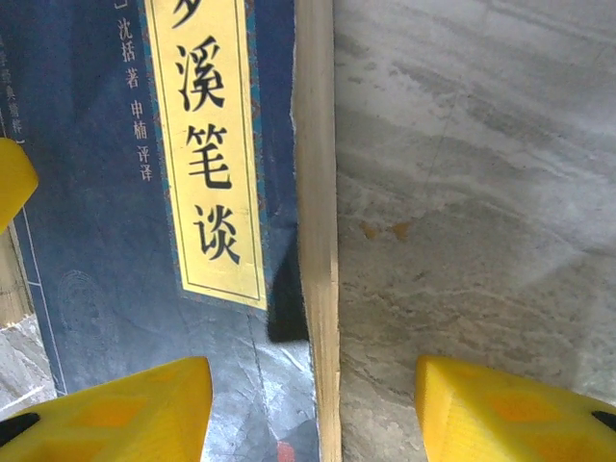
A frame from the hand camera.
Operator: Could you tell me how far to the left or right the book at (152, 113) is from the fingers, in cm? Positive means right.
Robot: -4.1
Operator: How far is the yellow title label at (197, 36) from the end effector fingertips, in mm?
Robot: 83
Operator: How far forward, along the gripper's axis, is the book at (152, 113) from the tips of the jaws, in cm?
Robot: 2.9
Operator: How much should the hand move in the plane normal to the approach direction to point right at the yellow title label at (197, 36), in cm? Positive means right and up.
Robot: [-2.5, 7.6]
